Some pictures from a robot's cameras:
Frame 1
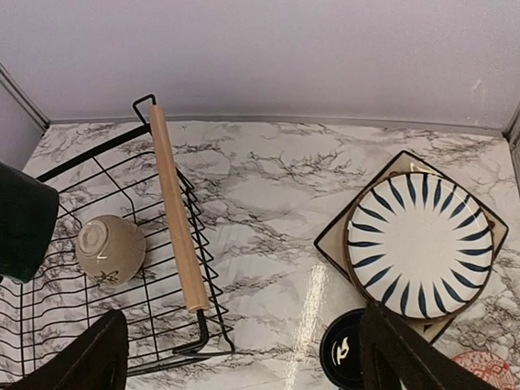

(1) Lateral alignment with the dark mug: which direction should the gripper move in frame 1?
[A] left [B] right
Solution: [A] left
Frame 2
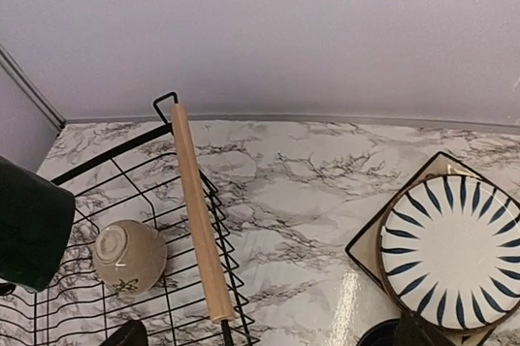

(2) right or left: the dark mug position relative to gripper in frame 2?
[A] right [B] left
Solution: [B] left
